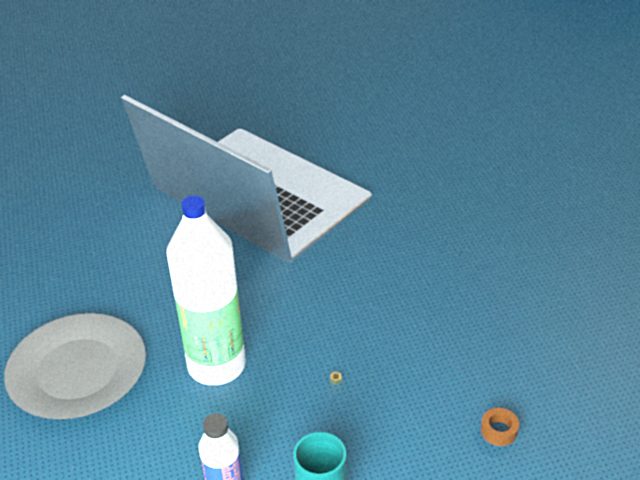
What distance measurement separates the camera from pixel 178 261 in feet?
4.040

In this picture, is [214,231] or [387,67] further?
[387,67]

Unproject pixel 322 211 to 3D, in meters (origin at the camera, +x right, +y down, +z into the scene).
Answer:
(0.004, -0.051, 1.658)

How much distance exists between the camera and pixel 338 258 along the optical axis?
1.582 metres

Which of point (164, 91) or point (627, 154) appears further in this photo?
point (164, 91)

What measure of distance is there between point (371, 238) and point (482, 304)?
0.238 m

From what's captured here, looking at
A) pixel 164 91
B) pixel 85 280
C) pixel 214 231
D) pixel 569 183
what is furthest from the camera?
pixel 164 91

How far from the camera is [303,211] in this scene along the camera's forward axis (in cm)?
165.8

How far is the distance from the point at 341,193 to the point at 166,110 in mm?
472

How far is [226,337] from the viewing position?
132.5 cm

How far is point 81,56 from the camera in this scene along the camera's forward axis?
211.7cm

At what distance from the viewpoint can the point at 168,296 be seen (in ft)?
4.996

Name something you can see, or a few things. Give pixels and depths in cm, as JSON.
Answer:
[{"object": "bottle", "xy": [206, 296], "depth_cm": 126.0}]

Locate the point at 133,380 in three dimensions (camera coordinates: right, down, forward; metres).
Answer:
(-0.275, 0.207, 1.371)

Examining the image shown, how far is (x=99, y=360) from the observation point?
141.6 centimetres

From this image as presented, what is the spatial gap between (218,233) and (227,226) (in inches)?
15.86

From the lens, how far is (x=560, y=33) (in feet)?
7.022

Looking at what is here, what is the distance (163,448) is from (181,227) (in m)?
0.317
